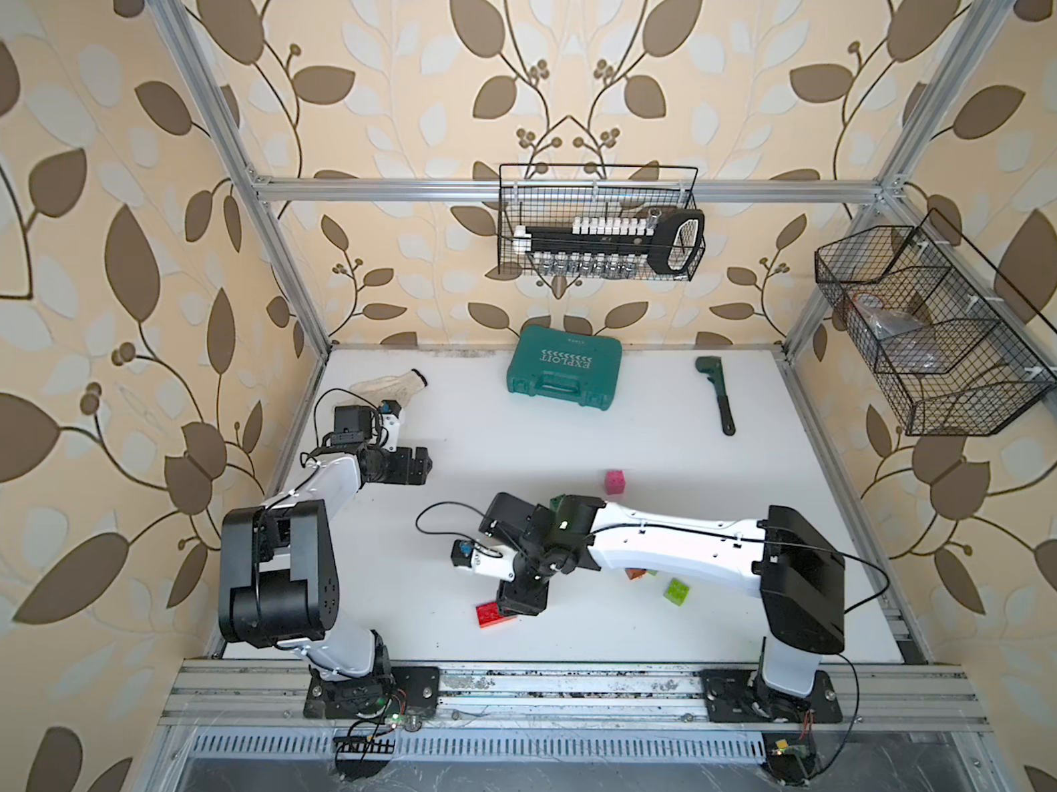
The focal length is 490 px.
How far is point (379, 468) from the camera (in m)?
0.802
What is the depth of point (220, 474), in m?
0.879
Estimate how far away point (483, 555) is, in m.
0.677
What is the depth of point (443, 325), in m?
1.219
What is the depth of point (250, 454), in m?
0.972
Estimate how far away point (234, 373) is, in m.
0.912
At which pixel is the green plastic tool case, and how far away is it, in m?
(569, 365), 1.129 m
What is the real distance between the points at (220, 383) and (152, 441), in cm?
18.0
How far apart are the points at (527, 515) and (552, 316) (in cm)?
66.9
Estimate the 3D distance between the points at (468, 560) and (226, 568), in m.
0.307
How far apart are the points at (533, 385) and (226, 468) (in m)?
0.617
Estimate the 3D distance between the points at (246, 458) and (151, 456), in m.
0.242
